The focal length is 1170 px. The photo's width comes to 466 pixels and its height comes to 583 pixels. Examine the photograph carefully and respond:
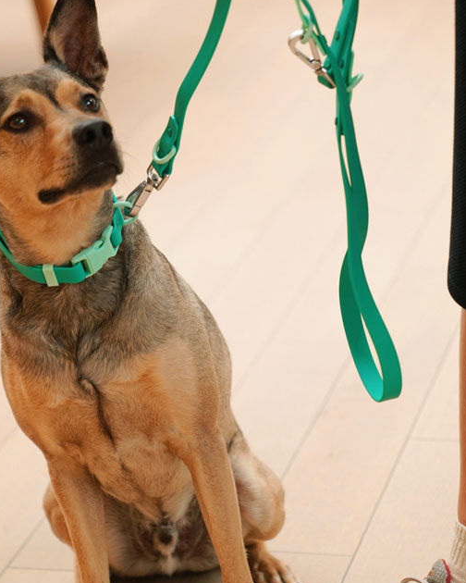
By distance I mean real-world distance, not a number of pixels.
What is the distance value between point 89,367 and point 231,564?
0.37 metres

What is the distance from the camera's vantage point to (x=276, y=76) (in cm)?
434

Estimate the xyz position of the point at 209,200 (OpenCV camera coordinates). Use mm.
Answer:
(-69, -268, 3444)

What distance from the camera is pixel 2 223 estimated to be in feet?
5.60

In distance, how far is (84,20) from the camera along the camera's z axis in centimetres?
176

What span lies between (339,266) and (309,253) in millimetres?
103

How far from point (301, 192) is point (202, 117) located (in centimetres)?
78

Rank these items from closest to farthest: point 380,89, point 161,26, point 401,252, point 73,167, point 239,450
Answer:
point 73,167 → point 239,450 → point 401,252 → point 380,89 → point 161,26

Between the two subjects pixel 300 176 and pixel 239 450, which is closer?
pixel 239 450

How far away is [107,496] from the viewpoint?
6.16 ft

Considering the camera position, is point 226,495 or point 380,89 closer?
point 226,495

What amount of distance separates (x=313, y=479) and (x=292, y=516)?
0.11 m

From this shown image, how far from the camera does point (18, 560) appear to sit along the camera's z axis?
6.90 ft

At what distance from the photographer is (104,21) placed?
16.8 feet

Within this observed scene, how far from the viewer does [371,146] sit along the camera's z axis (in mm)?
3655

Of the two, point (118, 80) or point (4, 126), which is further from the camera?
point (118, 80)

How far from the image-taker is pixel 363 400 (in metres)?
2.44

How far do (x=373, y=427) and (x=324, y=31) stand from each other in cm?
253

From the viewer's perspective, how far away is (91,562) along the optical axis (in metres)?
1.77

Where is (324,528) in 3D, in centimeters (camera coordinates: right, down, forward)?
(16, 42, 207)

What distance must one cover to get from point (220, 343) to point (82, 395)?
0.31 meters

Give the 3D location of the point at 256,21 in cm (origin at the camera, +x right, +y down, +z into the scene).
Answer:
(10, -113, 487)

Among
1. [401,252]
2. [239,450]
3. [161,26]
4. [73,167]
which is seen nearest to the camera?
[73,167]
